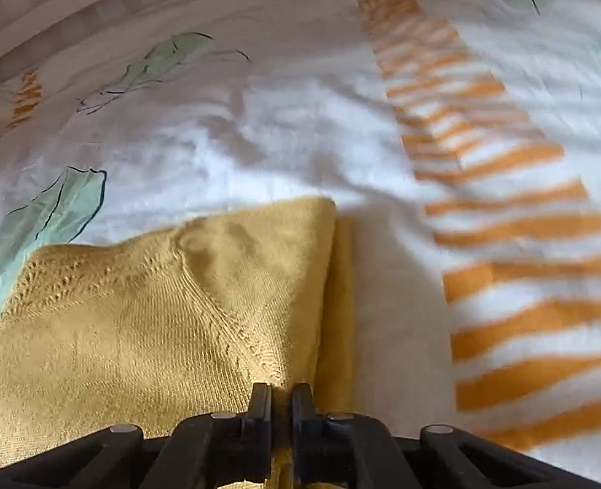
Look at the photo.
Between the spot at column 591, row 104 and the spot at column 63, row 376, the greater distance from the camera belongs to the spot at column 591, row 104.
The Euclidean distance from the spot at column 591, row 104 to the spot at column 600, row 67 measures 72 mm.
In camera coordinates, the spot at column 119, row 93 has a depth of 677 mm.
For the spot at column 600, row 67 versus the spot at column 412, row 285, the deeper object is the spot at column 600, row 67.
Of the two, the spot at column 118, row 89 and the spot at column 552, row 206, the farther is the spot at column 118, row 89.
